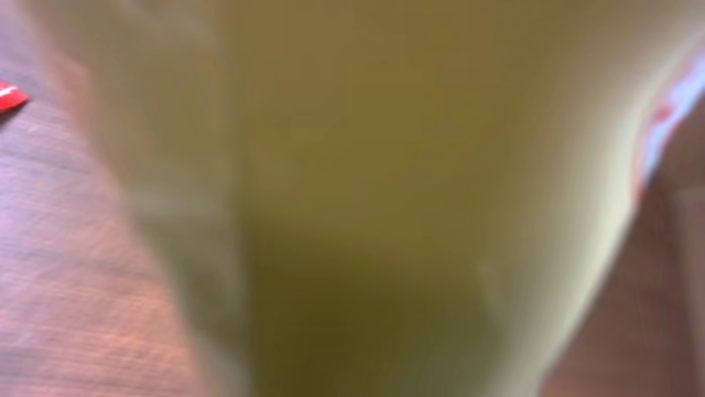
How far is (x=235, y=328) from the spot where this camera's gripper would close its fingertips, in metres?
0.190

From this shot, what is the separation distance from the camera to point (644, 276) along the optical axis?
514 millimetres

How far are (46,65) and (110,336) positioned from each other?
19.0 centimetres

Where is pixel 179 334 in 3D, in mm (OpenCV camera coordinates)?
(-117, 94, 245)

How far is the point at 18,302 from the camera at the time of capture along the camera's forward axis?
212mm

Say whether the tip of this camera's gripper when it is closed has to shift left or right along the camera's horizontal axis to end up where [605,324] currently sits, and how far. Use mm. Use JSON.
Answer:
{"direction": "right", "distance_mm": 326}

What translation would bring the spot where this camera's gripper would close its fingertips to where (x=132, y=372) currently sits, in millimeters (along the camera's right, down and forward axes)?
(-140, 78, 134)

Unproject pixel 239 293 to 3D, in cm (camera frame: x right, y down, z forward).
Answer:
(-7.9, 6.9, 25.7)

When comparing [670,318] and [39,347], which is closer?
[39,347]

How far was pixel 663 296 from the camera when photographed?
1.719 ft

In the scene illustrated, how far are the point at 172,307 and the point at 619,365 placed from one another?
520mm

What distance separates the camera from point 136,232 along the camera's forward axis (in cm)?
24.7

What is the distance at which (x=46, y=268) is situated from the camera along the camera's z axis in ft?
0.727

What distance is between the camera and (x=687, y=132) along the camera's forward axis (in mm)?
511

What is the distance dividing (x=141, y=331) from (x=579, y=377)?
1.495 feet

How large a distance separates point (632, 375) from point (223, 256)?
52.6cm

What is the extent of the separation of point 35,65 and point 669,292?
789 mm

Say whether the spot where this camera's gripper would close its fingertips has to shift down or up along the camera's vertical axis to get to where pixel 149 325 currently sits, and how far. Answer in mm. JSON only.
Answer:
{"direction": "down", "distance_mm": 51}

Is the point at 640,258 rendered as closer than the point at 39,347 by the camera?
No

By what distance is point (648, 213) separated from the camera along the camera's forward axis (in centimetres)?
55.7

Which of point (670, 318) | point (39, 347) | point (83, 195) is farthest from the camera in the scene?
point (670, 318)

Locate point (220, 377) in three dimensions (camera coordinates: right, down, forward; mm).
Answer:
(-90, 126, 249)

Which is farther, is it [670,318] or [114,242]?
[670,318]

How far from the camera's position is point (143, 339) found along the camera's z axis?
0.236 metres

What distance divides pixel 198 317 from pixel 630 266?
22.31 inches

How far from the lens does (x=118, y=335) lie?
23.0cm

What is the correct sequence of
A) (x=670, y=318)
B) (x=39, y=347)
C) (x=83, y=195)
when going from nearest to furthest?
(x=39, y=347) → (x=83, y=195) → (x=670, y=318)
